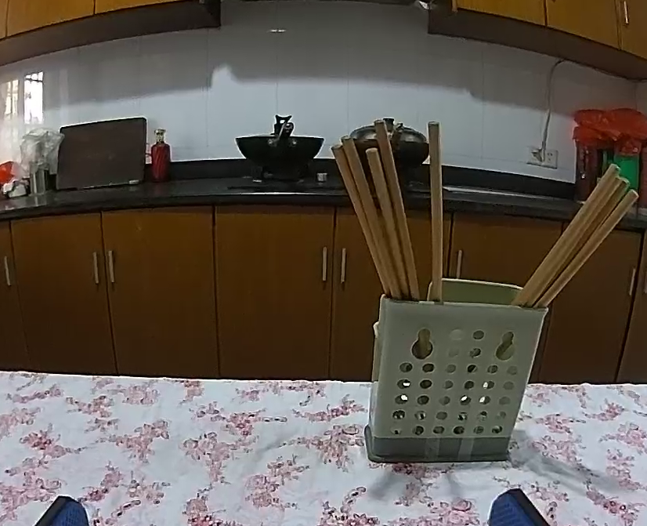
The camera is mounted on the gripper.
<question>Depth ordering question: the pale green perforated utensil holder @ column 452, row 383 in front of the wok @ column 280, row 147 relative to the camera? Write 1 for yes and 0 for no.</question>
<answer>1</answer>
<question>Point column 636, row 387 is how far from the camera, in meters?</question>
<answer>0.54</answer>
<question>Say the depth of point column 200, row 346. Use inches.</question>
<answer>62</answer>
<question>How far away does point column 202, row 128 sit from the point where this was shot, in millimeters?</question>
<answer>1992</answer>
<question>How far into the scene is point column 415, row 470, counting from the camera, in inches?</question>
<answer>15</answer>
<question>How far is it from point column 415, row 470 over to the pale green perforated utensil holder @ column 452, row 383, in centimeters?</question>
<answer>8</answer>
